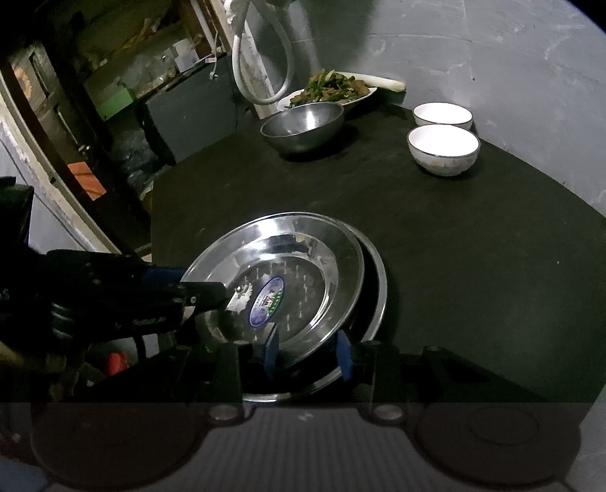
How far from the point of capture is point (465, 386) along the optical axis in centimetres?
6.1

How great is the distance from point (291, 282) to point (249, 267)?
45mm

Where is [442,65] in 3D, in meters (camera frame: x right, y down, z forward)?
(0.200, -0.289, 0.301)

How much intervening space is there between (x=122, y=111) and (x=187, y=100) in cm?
95.0

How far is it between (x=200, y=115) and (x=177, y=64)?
3.092ft

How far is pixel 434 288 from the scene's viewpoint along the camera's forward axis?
8.00 inches

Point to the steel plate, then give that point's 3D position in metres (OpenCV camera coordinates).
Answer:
[291,280], at (-0.011, 0.014, 0.210)

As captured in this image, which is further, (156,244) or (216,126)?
(216,126)

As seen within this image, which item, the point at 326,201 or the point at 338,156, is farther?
the point at 338,156

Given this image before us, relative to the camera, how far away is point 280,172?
384 mm

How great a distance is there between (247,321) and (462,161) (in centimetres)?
25.8

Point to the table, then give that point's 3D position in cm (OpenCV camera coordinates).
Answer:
[473,246], at (14.8, -1.3, 21.7)

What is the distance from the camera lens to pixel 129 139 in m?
1.474

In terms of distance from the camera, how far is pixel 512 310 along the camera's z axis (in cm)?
16.9

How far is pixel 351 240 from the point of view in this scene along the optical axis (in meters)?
0.198

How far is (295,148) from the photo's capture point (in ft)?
1.196

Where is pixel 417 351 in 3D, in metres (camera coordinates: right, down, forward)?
(0.077, 0.062, 0.177)

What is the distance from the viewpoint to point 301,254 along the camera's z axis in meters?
0.222

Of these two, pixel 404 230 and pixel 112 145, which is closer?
pixel 404 230
